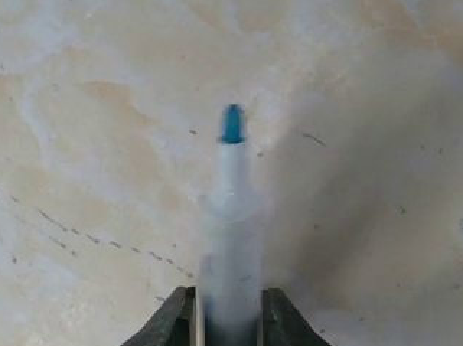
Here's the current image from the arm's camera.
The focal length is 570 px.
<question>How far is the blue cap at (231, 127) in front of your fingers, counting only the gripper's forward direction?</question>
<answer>2.6 cm</answer>
